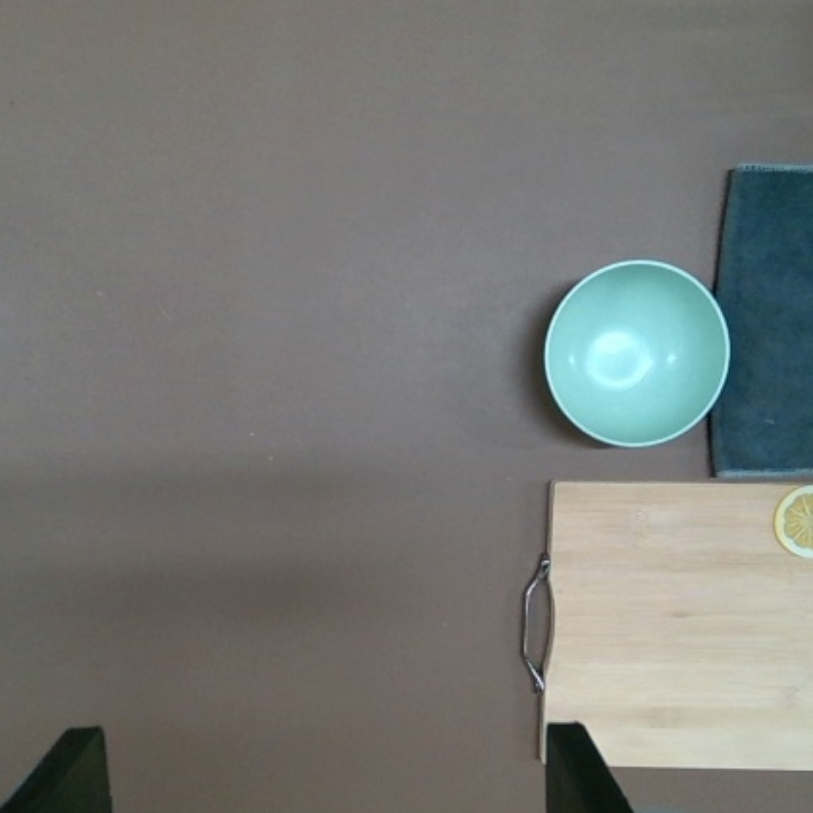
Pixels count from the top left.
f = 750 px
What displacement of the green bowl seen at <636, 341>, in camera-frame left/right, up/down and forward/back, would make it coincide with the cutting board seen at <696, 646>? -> right 58 mm, then down 242 mm, then forward 25 mm
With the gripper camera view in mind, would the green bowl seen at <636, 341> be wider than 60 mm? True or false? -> true
